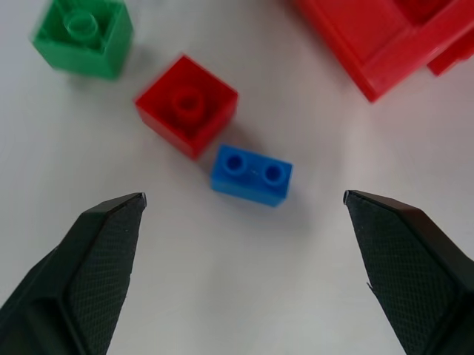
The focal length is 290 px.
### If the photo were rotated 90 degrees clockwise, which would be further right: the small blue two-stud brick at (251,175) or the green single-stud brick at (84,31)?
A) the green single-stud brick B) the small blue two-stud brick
A

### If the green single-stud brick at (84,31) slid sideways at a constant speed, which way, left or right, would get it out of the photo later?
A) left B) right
B

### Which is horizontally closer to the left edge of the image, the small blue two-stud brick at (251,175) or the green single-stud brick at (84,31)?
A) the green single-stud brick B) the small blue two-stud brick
A

